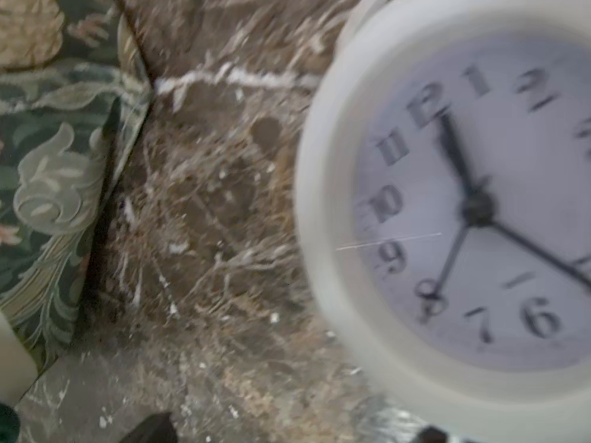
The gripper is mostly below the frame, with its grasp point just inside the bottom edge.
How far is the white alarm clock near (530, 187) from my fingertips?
2.6in
